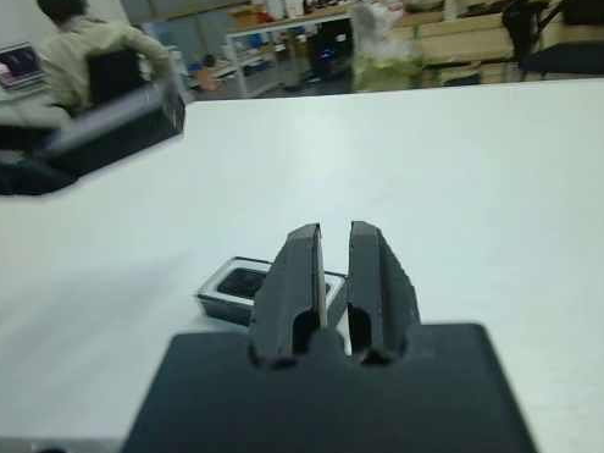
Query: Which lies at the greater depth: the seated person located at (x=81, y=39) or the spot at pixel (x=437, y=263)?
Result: The seated person located at (x=81, y=39).
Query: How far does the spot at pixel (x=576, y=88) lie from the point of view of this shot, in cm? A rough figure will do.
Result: 50 cm.
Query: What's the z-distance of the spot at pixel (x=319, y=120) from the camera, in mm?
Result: 637 mm.
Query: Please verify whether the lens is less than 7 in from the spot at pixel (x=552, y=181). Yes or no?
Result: No.
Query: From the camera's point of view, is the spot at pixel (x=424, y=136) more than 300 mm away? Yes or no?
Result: Yes.
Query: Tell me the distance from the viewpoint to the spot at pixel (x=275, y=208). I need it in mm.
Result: 401 mm.
